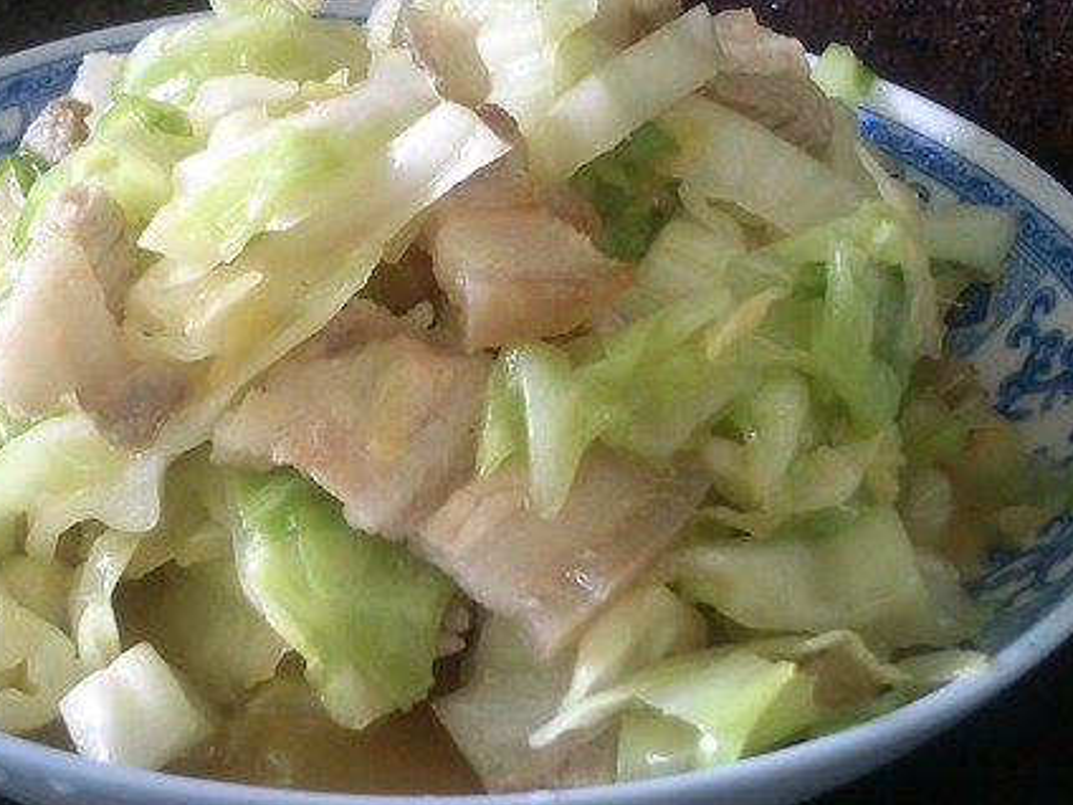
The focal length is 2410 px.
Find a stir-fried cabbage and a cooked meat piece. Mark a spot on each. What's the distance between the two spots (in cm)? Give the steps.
Stir-fried cabbage: pixel (360, 337), depth ≈ 32.9 cm
Cooked meat piece: pixel (563, 542), depth ≈ 31.7 cm
Gap in the image plane ≈ 3.8 cm
Depth gap = 32.9 - 31.7 = 1.2 cm
Straight-line distance = √(gap in the image plane² + depth gap²) = √(3.8² + 1.2²) = 4.0 cm
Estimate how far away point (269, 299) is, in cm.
32.9
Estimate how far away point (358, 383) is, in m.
0.32
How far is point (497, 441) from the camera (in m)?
0.32
